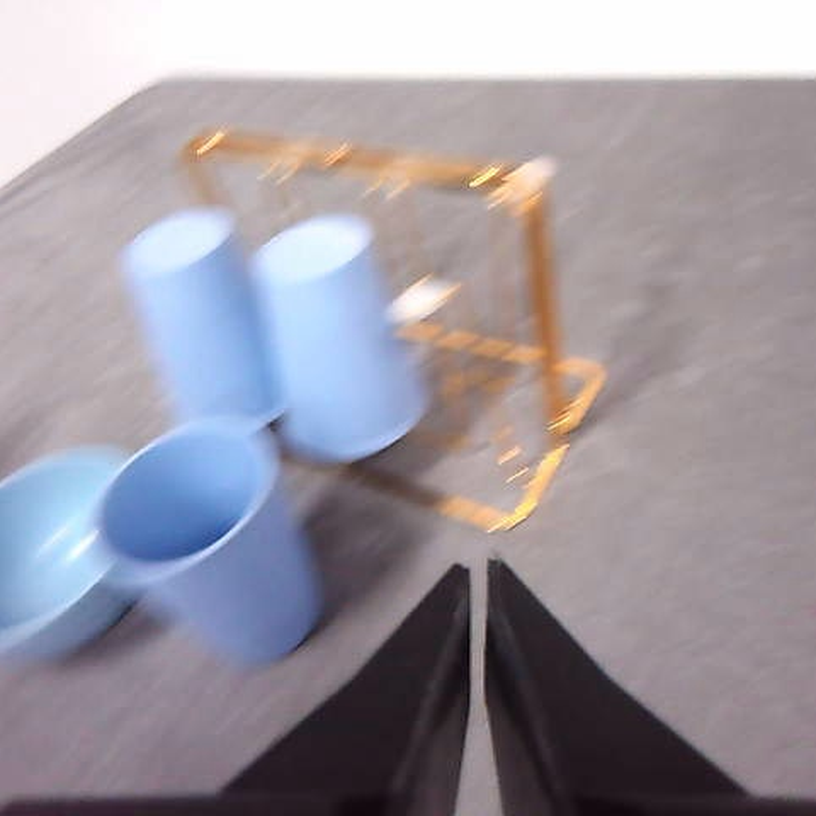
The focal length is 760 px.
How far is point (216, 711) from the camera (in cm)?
38.1
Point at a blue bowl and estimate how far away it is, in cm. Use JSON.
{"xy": [12, 587], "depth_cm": 43.9}
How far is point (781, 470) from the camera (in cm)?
41.0
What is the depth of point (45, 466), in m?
0.45
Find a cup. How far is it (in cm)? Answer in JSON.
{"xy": [349, 374], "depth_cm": 39.8}
